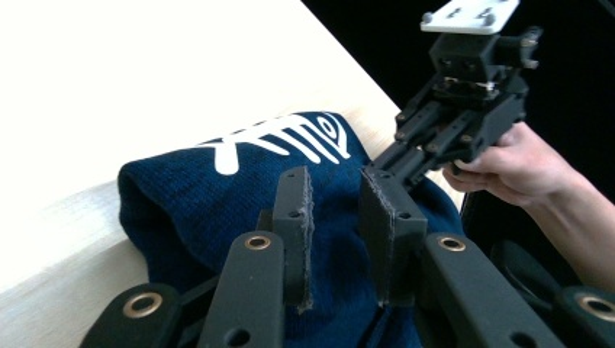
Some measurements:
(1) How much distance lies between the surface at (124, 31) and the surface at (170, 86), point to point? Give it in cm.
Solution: 5.6 cm
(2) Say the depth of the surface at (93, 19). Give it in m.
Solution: 0.222 m
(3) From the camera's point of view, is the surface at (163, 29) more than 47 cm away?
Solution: no
